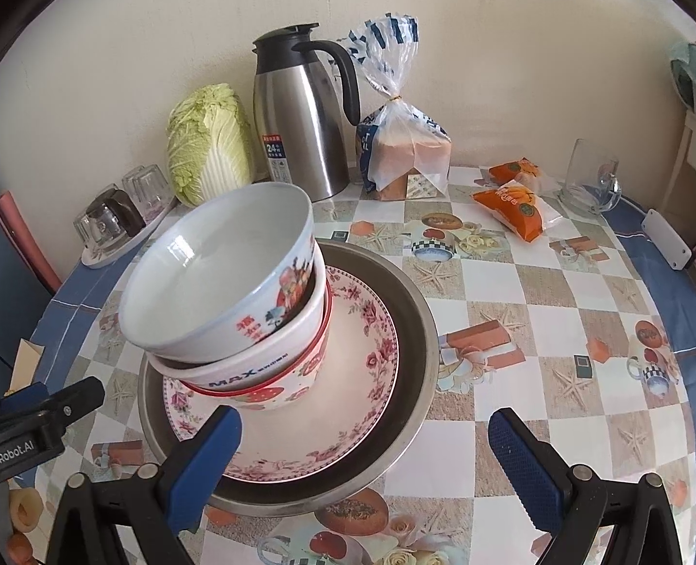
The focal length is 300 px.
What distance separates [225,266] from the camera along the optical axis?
159 mm

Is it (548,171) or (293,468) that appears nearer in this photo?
(293,468)

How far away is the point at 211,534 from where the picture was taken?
15.0 centimetres

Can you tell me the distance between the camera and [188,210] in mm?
504

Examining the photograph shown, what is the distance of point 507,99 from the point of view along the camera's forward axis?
0.389 meters

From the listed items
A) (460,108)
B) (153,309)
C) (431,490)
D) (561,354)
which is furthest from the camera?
(460,108)

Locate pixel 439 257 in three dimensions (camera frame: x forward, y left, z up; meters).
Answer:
(0.327, -0.103, 0.030)

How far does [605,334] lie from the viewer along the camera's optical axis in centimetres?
22.4

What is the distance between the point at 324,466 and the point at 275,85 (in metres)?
0.425

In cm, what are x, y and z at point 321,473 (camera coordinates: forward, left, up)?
(13.8, 1.6, -10.4)

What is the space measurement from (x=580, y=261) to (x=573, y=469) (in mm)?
351

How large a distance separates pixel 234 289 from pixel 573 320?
0.309 m

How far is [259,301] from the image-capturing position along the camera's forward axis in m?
0.104

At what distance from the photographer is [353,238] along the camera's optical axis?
0.363 meters

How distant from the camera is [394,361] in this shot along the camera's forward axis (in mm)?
183

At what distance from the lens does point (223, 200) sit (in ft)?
0.570

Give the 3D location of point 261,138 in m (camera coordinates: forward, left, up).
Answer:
(0.388, 0.126, 0.214)

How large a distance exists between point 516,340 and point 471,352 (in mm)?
48

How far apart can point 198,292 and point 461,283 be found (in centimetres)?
24.8

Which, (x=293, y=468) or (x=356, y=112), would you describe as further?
(x=356, y=112)

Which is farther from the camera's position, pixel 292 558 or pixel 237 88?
pixel 237 88

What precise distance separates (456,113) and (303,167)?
0.923 ft

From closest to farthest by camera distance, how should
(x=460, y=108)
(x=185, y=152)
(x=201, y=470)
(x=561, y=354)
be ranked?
(x=201, y=470) < (x=561, y=354) < (x=185, y=152) < (x=460, y=108)
